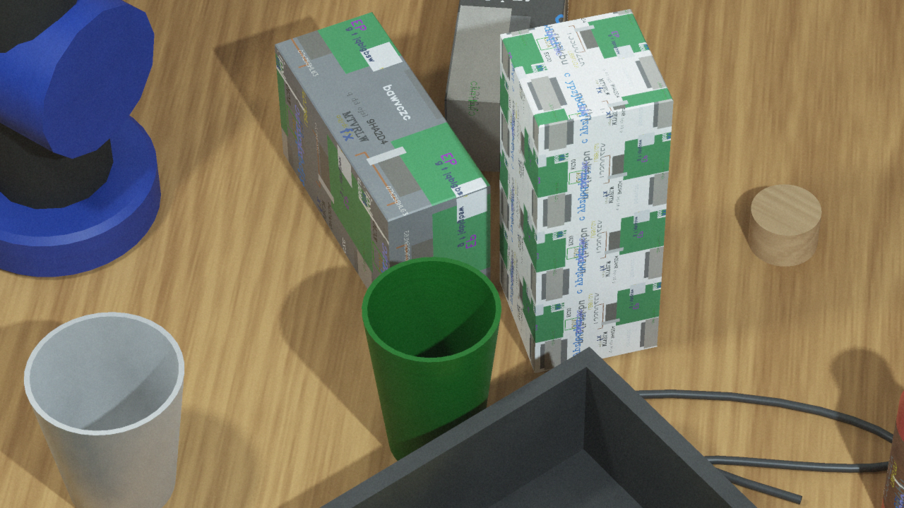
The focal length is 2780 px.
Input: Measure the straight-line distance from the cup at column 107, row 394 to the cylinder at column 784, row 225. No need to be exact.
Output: About 0.4m.
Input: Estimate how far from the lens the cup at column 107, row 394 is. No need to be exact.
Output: Roughly 1.5m.
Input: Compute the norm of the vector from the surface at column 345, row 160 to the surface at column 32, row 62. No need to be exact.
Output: Around 0.2m.
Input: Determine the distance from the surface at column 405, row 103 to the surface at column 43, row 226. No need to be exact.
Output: It comes to 0.2m.
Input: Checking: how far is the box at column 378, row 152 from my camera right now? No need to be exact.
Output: It's roughly 1.6m from the lens.
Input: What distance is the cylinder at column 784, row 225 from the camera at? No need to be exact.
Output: I'd say 1.6m.
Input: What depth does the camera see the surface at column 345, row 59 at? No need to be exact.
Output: It's roughly 1.6m from the lens.
